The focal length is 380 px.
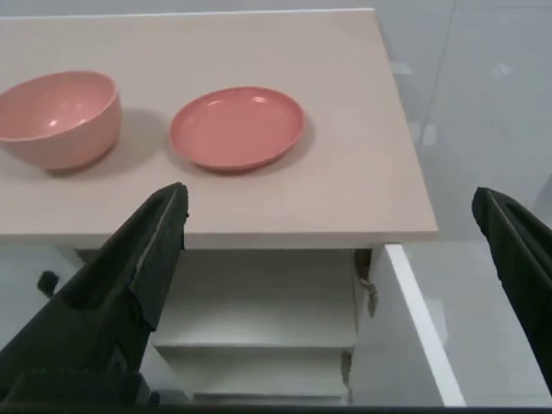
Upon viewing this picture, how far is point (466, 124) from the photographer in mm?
960

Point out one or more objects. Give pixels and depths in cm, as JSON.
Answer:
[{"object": "pink bowl", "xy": [52, 117], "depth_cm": 50.8}, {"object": "pink plate", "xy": [237, 127], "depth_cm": 49.9}]

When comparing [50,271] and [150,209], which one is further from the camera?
[50,271]

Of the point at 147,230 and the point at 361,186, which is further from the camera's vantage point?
the point at 361,186

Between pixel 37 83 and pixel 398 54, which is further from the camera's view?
pixel 398 54

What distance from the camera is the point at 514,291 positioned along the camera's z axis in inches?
3.80

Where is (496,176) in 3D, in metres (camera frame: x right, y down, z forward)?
(0.676, -0.094, 1.103)

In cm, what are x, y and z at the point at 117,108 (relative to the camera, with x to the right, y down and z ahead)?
(-18.7, -11.7, 46.1)

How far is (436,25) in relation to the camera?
0.77 metres

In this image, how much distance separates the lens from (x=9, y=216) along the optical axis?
1.380 ft

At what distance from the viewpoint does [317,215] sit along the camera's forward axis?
1.278 ft

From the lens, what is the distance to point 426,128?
0.98 metres

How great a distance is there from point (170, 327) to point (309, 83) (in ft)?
1.66

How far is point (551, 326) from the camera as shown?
0.08m

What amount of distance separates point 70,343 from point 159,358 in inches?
33.77

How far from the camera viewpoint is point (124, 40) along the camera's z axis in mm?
698

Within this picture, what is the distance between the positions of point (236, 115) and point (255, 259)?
0.36 m

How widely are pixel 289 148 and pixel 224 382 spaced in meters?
0.72
